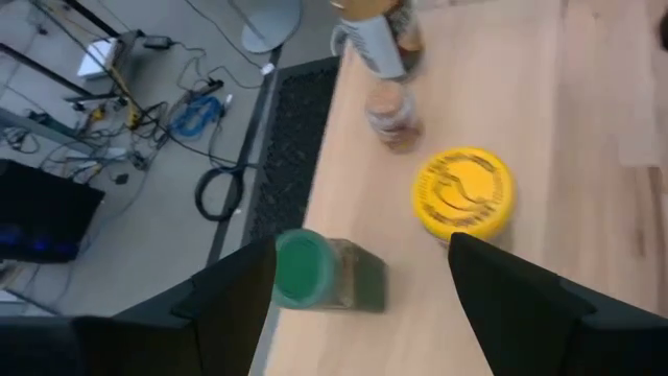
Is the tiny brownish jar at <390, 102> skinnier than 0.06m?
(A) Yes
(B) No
A
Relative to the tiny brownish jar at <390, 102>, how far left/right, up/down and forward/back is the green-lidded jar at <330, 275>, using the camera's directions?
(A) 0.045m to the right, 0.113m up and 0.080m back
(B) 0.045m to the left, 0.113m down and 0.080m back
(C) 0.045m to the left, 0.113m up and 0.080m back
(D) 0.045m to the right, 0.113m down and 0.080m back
B
